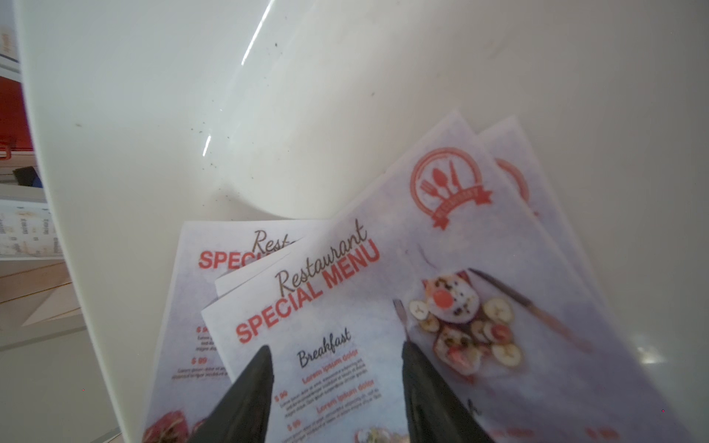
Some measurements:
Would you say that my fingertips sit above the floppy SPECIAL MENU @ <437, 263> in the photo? No.
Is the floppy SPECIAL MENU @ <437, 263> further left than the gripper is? No.
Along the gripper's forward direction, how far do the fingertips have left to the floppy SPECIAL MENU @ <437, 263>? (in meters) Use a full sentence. The fingertips would draw even with the floppy SPECIAL MENU @ <437, 263> after a forward move of 0.005 m.
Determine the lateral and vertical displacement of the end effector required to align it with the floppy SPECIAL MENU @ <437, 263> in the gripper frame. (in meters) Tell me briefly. Shift 0.032 m to the right and 0.038 m up.
